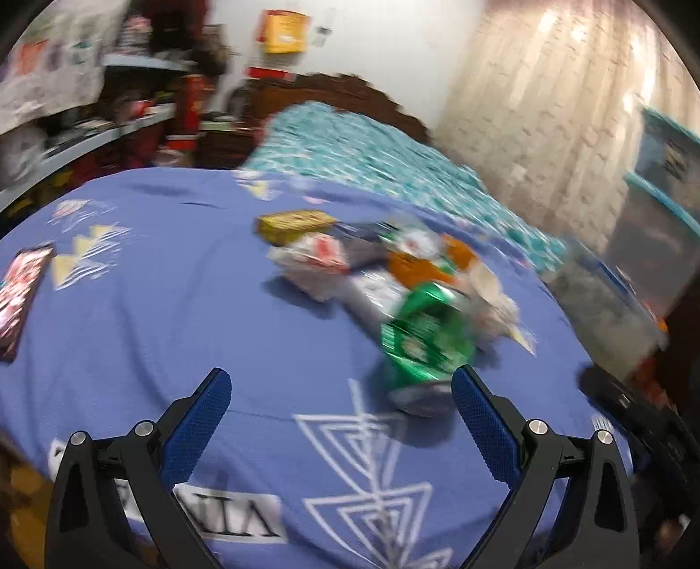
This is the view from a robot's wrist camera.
Input: Where along the depth axis is point (478,483), counting from the camera? Use centimetres. Just the number.
Output: 16.6
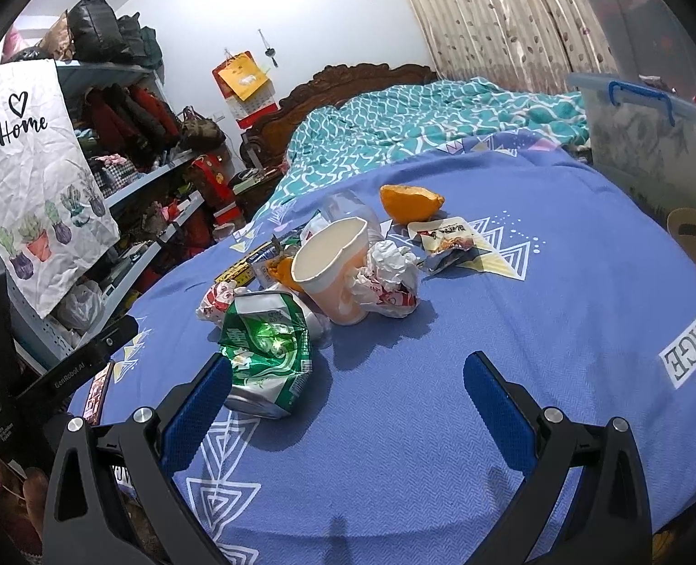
Input: Where along the depth axis is point (123,263), counting from the camera? Use centimetres. Just the number.
Output: 104.0
